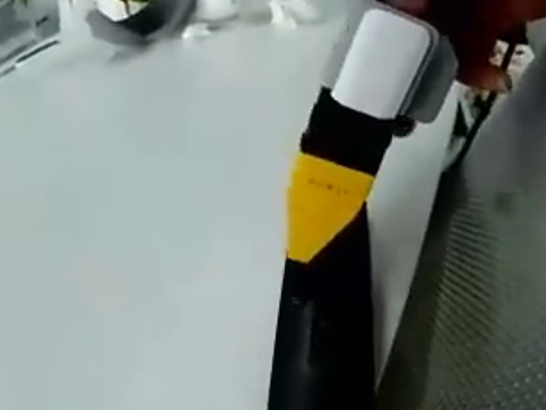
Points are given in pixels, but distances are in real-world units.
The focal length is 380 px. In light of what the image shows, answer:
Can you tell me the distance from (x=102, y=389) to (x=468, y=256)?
18.0 cm

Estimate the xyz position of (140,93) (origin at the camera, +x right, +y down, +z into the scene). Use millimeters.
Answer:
(-142, -118, 372)

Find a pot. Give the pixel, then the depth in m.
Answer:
(169, 2), 0.541 m

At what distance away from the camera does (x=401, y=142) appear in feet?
0.822

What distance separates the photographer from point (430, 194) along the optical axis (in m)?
0.206

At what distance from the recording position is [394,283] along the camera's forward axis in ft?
0.533

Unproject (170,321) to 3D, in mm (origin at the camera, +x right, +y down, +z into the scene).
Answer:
(-47, 51, 161)

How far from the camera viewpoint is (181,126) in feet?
0.982

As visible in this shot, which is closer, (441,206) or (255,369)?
(255,369)

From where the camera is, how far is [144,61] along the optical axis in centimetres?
46.2

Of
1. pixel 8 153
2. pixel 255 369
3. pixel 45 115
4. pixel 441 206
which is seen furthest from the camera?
pixel 45 115

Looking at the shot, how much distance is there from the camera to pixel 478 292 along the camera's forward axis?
0.144 m

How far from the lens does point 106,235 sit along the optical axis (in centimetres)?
21.1

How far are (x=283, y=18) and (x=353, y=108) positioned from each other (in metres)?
0.460

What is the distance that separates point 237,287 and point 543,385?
0.439 feet

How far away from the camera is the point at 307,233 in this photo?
5.14 inches

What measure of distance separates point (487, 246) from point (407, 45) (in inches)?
4.24

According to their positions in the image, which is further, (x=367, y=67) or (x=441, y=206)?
(x=441, y=206)
